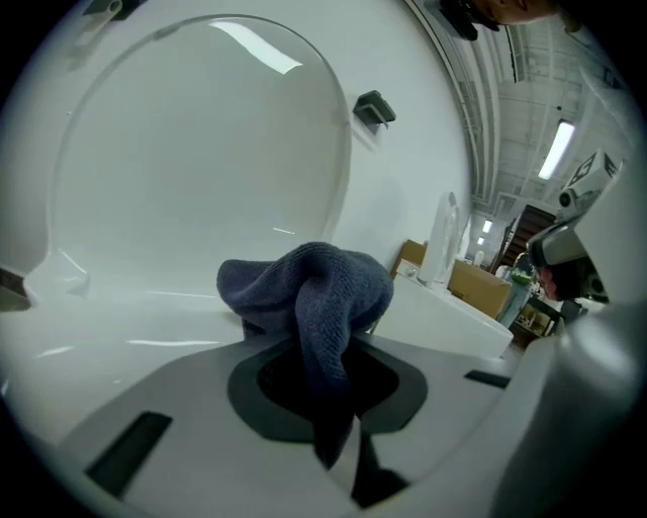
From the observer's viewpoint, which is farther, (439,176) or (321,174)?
(439,176)

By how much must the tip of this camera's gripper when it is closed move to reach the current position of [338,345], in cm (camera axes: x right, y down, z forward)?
(-0.1, -1.0, -4.2)

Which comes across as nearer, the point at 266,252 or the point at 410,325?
the point at 266,252

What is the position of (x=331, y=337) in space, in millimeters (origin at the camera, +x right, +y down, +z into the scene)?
(4, 39, 68)

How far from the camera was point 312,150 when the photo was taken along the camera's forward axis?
0.175m

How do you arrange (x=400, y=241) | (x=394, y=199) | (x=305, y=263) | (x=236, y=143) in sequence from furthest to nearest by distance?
1. (x=400, y=241)
2. (x=394, y=199)
3. (x=236, y=143)
4. (x=305, y=263)

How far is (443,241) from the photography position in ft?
1.985

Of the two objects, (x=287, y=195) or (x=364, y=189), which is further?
(x=364, y=189)

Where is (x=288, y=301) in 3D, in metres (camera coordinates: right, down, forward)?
(-0.020, 0.027, 0.085)

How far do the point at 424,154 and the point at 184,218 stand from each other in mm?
1368

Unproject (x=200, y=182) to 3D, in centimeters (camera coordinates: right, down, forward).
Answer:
(-11.6, -7.0, 11.4)

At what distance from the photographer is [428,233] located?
1.393 meters

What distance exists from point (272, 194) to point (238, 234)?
0.058 metres

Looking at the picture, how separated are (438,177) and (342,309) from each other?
5.590 ft

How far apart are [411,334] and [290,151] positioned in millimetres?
852

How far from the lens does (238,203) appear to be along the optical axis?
141 millimetres

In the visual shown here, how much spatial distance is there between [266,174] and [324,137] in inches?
3.99

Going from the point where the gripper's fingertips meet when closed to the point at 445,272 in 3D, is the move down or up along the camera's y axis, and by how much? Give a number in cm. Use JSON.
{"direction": "down", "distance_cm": 4.5}

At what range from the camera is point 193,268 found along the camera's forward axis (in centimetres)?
12.6

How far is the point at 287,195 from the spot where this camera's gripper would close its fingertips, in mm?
148

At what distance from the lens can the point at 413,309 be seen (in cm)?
66.3

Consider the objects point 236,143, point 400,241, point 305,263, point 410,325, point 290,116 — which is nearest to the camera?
point 305,263

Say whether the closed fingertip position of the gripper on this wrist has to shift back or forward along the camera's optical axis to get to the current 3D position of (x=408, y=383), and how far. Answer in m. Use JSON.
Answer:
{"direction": "back", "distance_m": 0.067}

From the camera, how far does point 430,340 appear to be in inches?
22.39

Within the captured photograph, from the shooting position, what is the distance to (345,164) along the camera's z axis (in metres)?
0.209

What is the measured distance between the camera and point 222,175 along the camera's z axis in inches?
4.92

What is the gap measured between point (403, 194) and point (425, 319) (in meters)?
0.754
